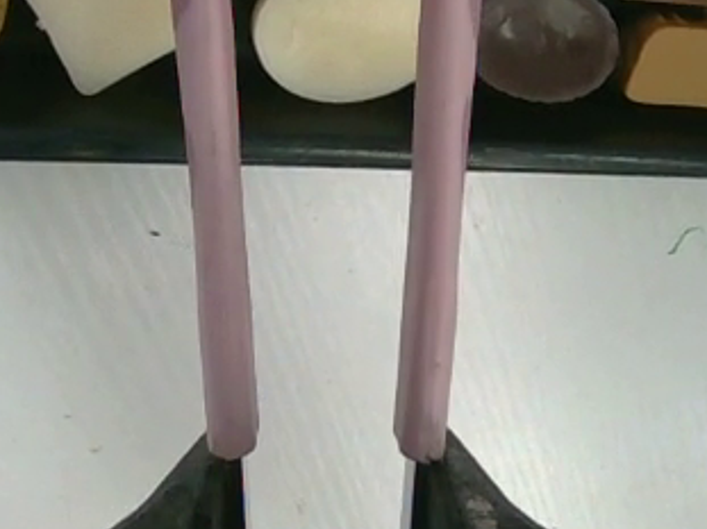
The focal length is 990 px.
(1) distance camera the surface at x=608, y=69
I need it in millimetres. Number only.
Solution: 212
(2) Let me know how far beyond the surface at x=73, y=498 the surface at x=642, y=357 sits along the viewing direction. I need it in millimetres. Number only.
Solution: 41
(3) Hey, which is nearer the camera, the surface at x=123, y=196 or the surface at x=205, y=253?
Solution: surface at x=205, y=253
